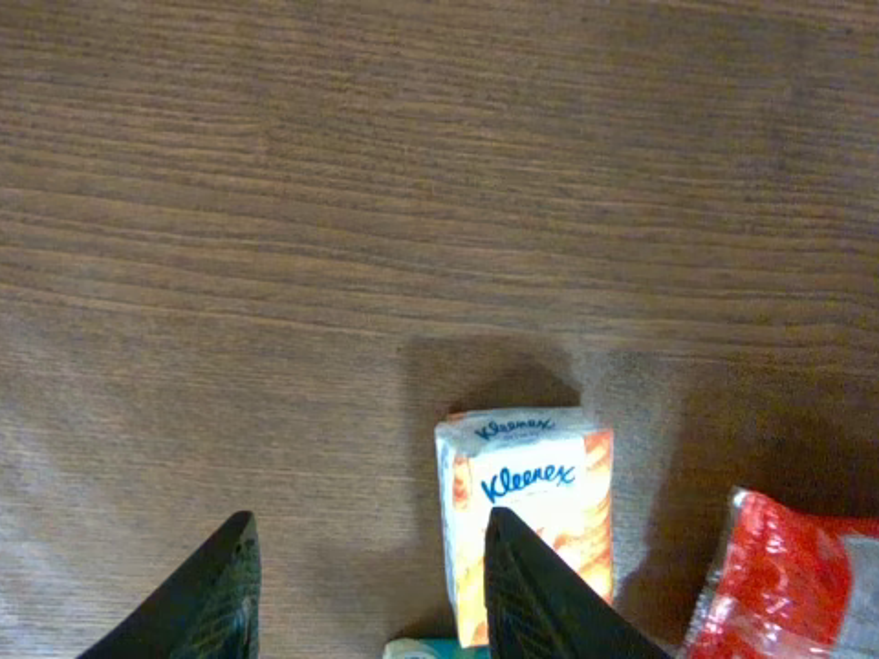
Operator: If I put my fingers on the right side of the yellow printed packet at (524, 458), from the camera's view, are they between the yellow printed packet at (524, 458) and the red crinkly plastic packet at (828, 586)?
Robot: yes
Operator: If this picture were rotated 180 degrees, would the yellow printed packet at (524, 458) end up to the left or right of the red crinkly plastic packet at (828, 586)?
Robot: right
